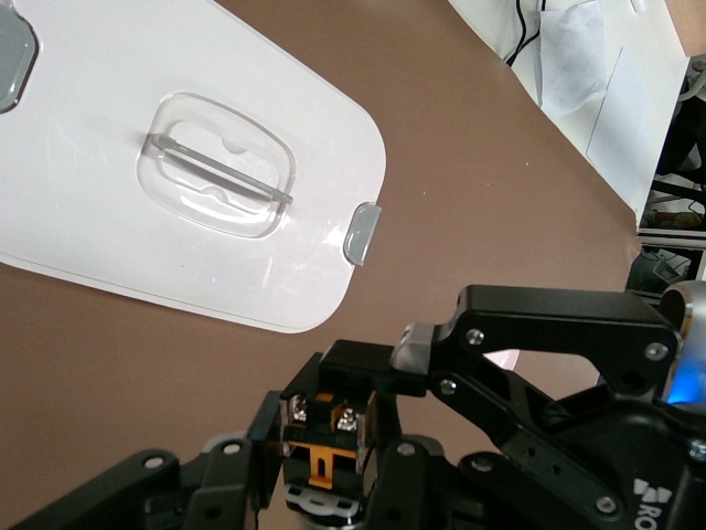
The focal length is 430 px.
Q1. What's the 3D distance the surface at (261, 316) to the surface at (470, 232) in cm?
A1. 49.3 cm.

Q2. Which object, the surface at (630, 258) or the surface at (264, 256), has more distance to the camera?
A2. The surface at (630, 258).

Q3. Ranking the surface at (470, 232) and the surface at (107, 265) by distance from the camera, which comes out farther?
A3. The surface at (470, 232).

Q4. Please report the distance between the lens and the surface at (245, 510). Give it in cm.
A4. 8.7 cm.

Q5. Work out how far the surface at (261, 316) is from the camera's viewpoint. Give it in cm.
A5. 39.0 cm.

